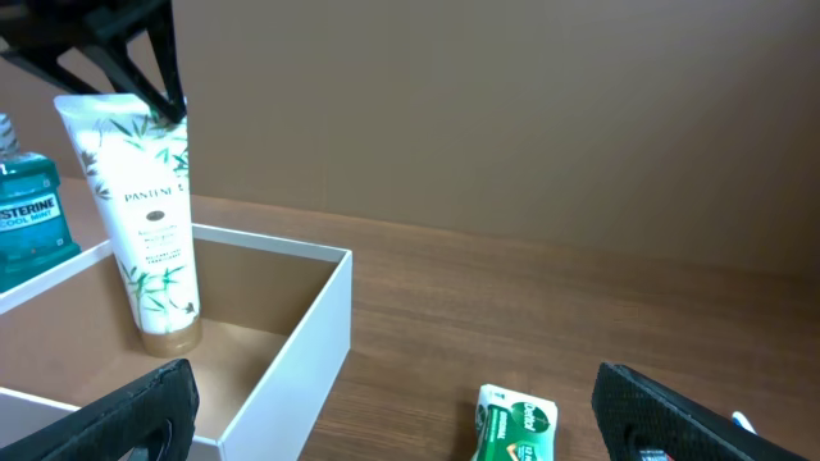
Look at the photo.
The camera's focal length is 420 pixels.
Q: distance left right from fingers to the white Pantene tube at pixel 130,142?
A: Roughly 19.0 cm to the left for the white Pantene tube at pixel 130,142.
Q: Would the gripper still be short of the white Pantene tube at pixel 130,142 after advancing 10 cm in the direction it points? Return a boolean.
A: true
Q: The box at pixel 58,364, relative to the gripper: left side or right side?
A: Easy: left.
